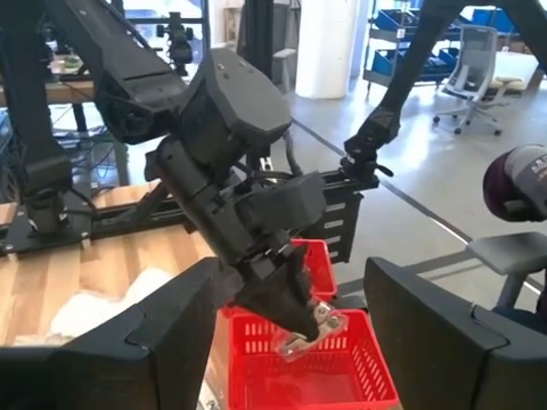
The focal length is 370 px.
**Question:** Order pixel (425,167) and pixel (212,128) by distance to the camera: which is closest?
**Answer:** Going with pixel (212,128).

**Question:** Please report the distance between the lens and pixel (120,47). Roughly is fine.
**Answer:** 33cm.

**Question:** What's the length of the vector from pixel (177,105) to pixel (48,280)? Roughly is fine.
**Answer:** roughly 39cm

**Question:** Tell me the distance from the camera to pixel (177,105). Roughly is fine.
**Answer:** Somewhere near 30cm.

**Question:** Pixel (360,321) or pixel (135,41): which one is farther away from the camera?
**Answer:** pixel (360,321)

